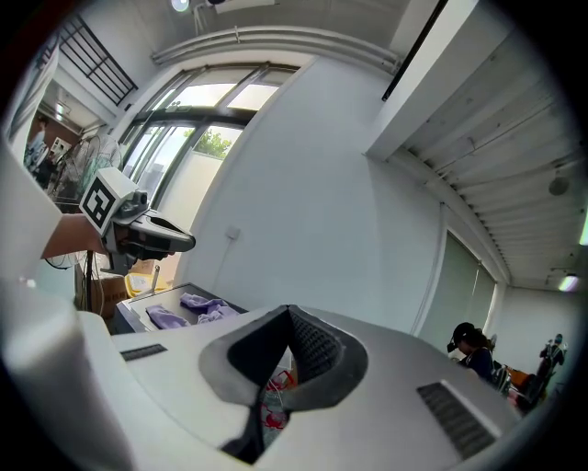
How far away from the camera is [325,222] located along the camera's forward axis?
103.5 centimetres

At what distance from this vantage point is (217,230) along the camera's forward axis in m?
1.014

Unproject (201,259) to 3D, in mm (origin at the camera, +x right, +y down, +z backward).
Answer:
(-723, 191, -988)

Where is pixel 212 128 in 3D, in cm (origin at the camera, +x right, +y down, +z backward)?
(-111.4, -151.5, -149.7)

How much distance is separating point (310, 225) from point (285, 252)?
271mm

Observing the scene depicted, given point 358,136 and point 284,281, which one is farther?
point 358,136

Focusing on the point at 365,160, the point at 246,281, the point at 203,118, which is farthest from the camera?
the point at 203,118

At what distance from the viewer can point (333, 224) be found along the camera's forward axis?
1036mm

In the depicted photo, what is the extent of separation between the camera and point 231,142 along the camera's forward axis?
1457mm

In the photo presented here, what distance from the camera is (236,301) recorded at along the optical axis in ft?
3.158

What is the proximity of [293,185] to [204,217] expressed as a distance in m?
0.771

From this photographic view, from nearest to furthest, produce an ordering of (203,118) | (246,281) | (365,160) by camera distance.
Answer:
(246,281)
(365,160)
(203,118)

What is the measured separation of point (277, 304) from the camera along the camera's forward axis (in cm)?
96.8

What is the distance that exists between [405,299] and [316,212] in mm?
1144

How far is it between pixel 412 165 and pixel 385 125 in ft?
1.822

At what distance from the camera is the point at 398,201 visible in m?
1.075

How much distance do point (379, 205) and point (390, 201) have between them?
0.452 feet

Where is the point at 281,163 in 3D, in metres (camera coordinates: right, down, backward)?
(-0.087, -0.608, -1.076)

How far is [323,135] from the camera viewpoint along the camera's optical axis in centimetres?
111.5

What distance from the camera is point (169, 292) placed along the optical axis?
1.692 feet

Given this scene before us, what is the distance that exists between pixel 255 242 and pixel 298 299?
0.529 metres

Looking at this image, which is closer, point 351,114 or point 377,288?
point 377,288
